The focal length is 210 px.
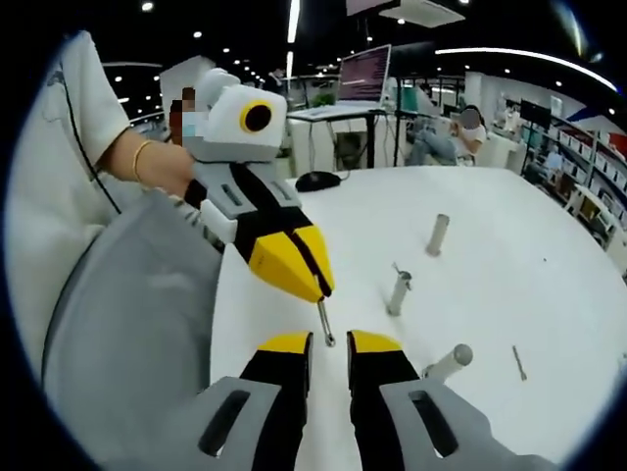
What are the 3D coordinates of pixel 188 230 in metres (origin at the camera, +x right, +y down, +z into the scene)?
(-0.209, -0.015, 0.274)

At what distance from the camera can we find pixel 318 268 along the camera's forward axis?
0.122 metres

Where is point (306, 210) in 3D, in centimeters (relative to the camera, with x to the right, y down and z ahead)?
(-3.4, -5.8, 40.6)

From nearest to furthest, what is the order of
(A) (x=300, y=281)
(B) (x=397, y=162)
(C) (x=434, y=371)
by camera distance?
(A) (x=300, y=281), (C) (x=434, y=371), (B) (x=397, y=162)

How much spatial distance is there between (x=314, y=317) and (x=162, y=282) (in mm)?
193

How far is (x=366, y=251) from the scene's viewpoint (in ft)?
0.990

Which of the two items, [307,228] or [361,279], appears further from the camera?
[361,279]

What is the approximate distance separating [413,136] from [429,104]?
1179mm

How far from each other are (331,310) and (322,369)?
71mm

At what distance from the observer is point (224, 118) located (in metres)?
0.115

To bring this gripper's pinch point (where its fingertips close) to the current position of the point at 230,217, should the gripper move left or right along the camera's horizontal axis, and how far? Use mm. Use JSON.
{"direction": "left", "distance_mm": 59}

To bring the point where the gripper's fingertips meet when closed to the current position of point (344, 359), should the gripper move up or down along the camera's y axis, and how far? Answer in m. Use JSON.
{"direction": "down", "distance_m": 0.056}

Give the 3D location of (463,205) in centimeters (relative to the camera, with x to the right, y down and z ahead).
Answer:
(32.5, -7.9, 39.8)

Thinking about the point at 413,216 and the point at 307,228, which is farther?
the point at 413,216

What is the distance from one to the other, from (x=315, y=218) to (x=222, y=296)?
214 millimetres

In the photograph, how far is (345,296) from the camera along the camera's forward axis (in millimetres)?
241

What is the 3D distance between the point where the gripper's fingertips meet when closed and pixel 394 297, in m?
0.101

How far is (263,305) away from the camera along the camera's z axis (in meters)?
0.236

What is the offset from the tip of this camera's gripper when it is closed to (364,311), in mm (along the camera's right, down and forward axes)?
(43, 19, 97)

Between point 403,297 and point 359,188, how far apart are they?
1.086ft

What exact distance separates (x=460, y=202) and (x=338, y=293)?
380 millimetres

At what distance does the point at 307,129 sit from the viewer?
175.6 cm

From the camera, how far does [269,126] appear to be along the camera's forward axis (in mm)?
144

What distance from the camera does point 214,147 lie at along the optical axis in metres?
0.126

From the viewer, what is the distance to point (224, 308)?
0.233 meters

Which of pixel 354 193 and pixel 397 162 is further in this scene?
pixel 397 162

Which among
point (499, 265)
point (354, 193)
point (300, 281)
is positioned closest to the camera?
point (300, 281)
